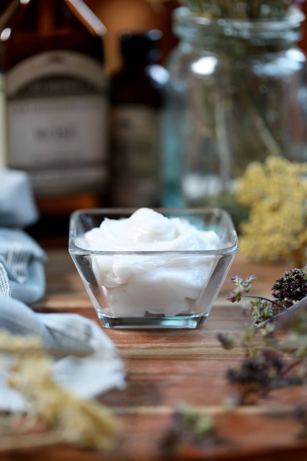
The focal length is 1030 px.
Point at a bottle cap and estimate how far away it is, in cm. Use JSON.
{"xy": [140, 46], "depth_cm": 61.9}
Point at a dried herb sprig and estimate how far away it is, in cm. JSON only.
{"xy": [189, 432], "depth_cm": 38.4}
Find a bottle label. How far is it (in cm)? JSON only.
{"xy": [58, 121], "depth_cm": 60.1}
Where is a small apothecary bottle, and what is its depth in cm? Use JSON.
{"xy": [136, 121], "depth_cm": 63.0}
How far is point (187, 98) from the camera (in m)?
0.602
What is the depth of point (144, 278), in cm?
45.2
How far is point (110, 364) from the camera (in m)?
0.413
